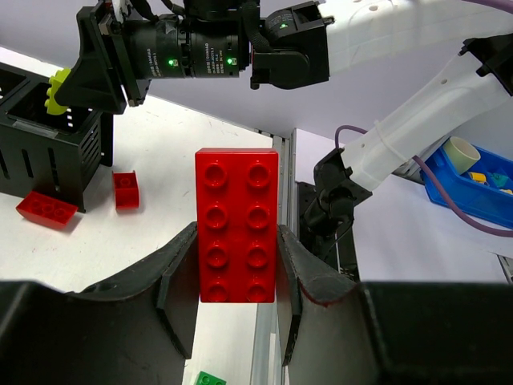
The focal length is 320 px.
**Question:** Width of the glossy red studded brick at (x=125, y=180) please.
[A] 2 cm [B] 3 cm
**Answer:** B

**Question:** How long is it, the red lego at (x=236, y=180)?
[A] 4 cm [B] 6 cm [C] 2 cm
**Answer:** B

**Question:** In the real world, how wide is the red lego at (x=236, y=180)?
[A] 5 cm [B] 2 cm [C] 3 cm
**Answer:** C

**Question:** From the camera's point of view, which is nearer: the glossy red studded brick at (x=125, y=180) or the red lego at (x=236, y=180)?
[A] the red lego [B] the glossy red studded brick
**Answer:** A

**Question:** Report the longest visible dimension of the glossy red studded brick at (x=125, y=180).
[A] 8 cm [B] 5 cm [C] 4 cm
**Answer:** B

